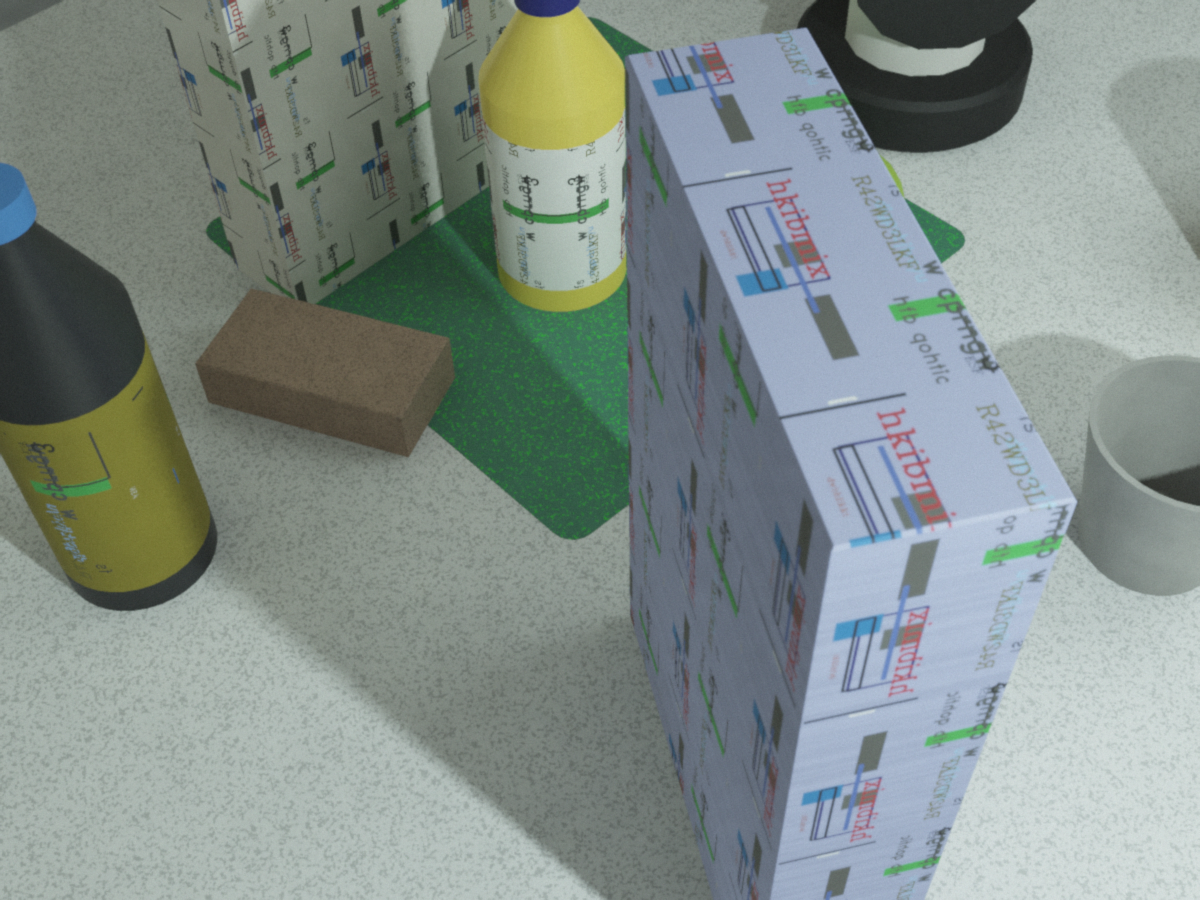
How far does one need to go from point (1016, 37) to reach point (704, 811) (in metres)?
0.53

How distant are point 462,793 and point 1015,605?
0.30 meters

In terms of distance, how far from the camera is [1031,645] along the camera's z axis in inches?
23.74

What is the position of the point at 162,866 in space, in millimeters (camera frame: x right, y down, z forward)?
(-168, 160, 547)

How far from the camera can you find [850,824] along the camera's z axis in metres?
0.39

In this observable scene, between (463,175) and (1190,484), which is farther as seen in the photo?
(463,175)

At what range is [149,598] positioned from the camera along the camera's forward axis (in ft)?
2.03

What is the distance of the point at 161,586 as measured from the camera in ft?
2.03

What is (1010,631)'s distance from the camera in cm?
33.1

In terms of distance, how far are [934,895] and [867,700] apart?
0.23 metres

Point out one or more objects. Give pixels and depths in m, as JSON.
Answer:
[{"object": "box", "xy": [813, 482], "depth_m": 0.299}]

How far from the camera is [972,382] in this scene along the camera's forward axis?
0.32m

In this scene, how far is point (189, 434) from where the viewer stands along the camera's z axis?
68.9cm

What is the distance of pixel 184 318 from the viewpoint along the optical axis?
74.1 cm

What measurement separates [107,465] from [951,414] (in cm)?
36.4

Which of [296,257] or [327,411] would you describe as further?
[296,257]

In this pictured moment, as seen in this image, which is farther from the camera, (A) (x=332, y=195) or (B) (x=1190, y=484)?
(A) (x=332, y=195)

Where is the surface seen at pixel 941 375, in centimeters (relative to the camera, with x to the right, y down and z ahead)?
(7.6, -1.7, 31.8)
